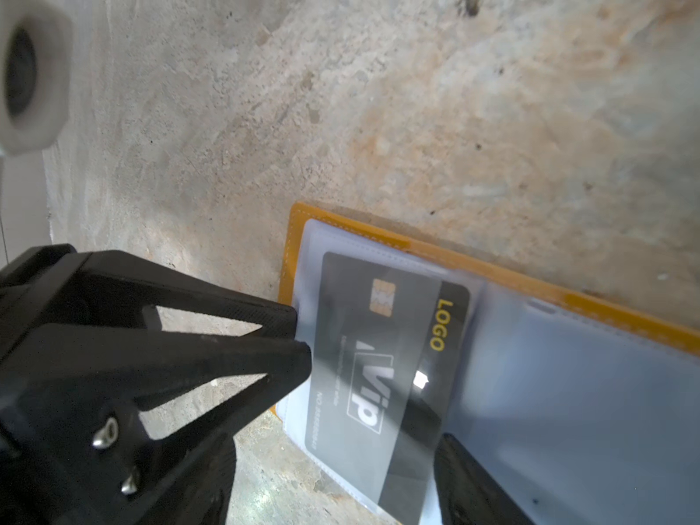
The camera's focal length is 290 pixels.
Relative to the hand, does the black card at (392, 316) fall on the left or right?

Right, judging by the image.

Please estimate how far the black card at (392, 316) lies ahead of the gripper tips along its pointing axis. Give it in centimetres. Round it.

3 centimetres along the approach axis.

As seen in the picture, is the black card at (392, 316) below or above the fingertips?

In the picture, the black card at (392, 316) is above the fingertips.

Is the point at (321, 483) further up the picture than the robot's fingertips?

No.

